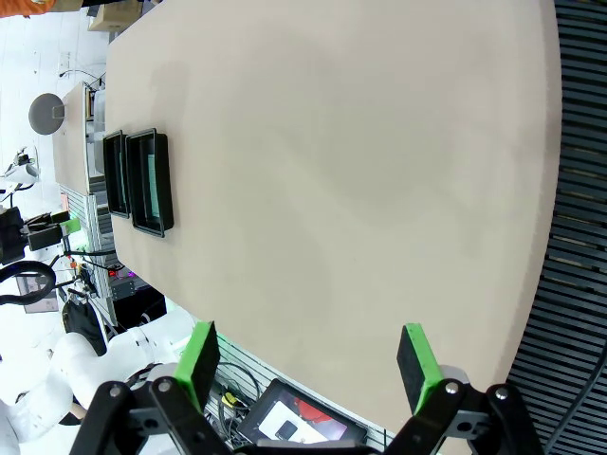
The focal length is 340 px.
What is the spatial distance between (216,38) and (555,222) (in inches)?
17.75

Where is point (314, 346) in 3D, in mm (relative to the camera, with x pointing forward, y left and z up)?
(408, -15, -135)

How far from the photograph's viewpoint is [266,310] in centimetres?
45.5

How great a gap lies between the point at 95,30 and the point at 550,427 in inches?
143.37

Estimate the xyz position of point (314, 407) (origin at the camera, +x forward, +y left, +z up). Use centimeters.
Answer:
(63.0, -2.5, -34.2)

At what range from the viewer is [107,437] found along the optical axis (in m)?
0.071

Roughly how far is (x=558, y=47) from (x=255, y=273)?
1.385 feet

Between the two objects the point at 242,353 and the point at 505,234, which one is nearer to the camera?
the point at 505,234

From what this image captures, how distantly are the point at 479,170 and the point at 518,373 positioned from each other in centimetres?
17.1

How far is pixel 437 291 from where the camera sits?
28.7cm

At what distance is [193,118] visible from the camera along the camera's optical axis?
0.473 metres

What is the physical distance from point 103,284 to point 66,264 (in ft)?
2.099

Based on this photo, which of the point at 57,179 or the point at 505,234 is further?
the point at 57,179

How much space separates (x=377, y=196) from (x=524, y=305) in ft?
0.541

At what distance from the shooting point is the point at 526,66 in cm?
19.3

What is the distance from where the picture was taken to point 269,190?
1.310 feet

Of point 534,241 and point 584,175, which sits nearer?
point 584,175

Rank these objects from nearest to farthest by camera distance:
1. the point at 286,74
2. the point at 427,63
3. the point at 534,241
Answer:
1. the point at 534,241
2. the point at 427,63
3. the point at 286,74

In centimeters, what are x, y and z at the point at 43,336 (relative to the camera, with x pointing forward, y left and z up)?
(236.6, 235.8, -89.5)

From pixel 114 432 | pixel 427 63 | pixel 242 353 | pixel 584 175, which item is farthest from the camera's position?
pixel 242 353

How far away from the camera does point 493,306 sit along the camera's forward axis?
0.254 metres

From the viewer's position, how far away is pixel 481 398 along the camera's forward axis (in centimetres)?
8.9

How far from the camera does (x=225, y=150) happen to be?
1.444ft
